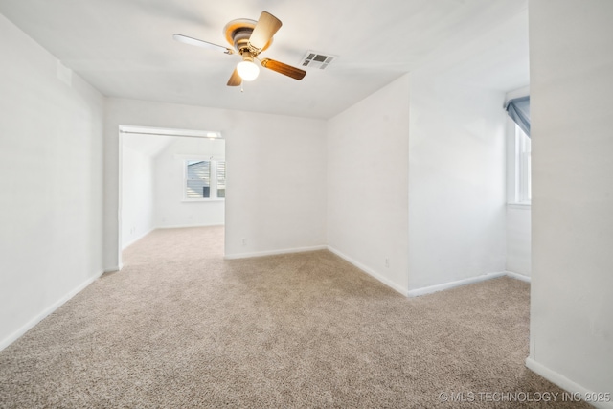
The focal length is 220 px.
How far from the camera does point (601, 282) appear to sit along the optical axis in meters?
1.17

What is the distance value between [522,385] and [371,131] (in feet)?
8.92

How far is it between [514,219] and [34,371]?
4863 millimetres

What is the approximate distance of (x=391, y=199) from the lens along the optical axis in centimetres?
268

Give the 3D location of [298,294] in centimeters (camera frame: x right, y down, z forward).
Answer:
(-9, 101, 250)

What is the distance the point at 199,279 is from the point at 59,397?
65.3 inches

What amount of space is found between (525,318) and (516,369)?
34.4 inches

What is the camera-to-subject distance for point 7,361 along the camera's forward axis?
59.7 inches

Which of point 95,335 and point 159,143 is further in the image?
point 159,143

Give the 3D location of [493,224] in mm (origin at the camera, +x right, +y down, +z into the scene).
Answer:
(2470, 265, 2924)

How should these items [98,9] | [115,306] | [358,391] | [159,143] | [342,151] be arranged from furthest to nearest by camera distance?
1. [159,143]
2. [342,151]
3. [115,306]
4. [98,9]
5. [358,391]

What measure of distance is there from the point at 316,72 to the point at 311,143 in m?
1.80

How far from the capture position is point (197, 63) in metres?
2.25

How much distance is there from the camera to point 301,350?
163 cm

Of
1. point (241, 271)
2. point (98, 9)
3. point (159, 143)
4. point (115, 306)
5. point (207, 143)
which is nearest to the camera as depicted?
point (98, 9)

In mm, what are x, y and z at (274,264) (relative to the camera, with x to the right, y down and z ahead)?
(-500, 940, 3451)

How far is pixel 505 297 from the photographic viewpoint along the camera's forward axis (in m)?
2.44

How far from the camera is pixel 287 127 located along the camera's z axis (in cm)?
402

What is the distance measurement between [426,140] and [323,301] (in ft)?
6.88

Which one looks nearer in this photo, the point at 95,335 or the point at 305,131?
the point at 95,335

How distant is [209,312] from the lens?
7.01ft

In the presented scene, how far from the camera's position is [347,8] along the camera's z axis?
1.54 m

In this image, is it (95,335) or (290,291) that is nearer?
(95,335)
